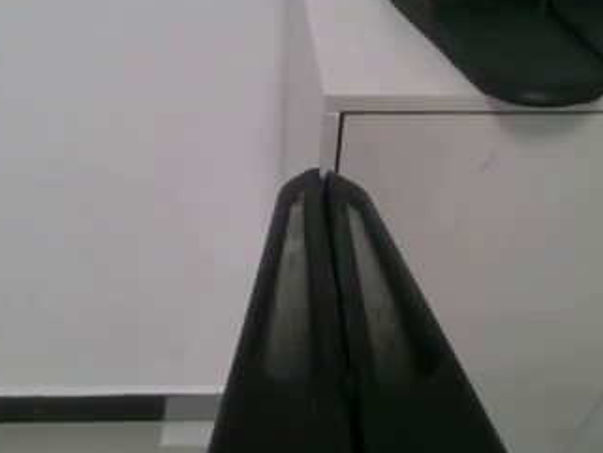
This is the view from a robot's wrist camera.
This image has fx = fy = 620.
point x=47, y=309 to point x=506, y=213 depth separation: 46 cm
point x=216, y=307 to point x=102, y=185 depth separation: 16 cm
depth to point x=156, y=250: 81 cm
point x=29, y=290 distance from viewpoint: 84 cm
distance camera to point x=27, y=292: 84 cm
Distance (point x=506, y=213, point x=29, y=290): 68 cm
